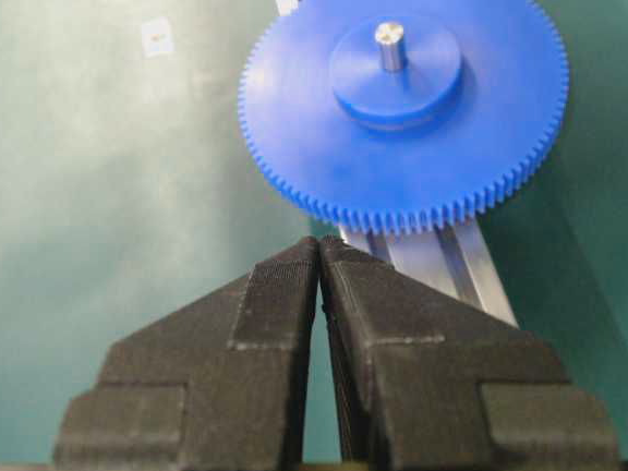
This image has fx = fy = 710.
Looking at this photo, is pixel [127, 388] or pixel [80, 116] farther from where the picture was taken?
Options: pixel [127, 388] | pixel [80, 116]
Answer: pixel [80, 116]
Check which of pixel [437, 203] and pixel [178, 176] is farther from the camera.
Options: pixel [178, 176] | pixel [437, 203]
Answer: pixel [178, 176]
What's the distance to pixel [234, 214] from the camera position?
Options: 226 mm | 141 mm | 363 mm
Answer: 363 mm
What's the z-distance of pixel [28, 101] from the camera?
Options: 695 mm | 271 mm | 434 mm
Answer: 434 mm
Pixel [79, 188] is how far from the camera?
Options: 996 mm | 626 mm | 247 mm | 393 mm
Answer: 393 mm
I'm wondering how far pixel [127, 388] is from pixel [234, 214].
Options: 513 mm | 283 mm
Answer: 283 mm
